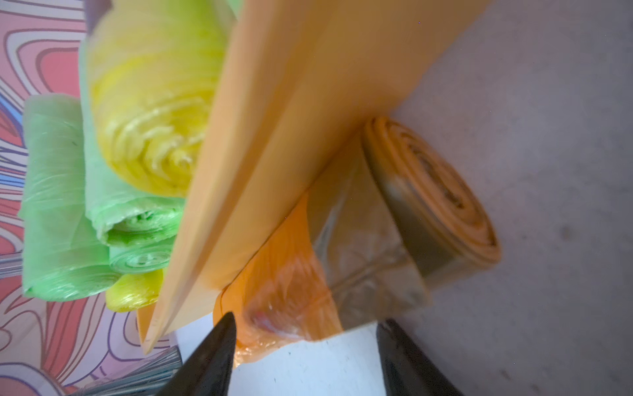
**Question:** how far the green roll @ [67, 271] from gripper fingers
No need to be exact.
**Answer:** roughly 161 millimeters

